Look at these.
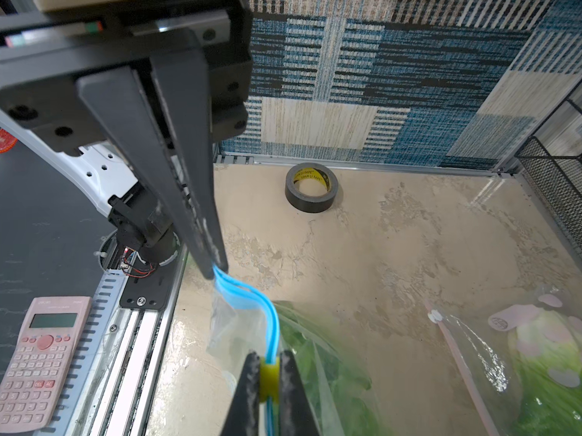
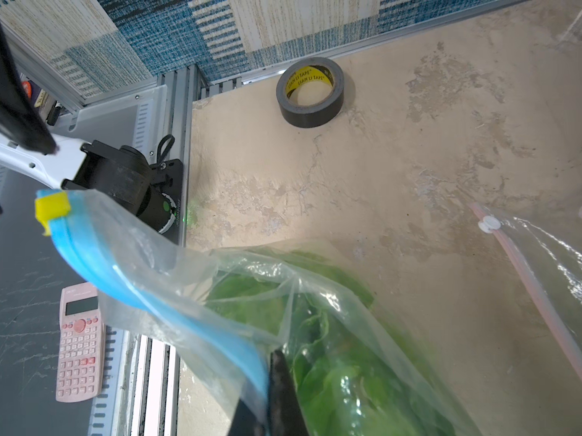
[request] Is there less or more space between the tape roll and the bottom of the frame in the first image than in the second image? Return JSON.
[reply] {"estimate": "less"}
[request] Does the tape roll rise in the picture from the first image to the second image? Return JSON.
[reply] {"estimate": "yes"}
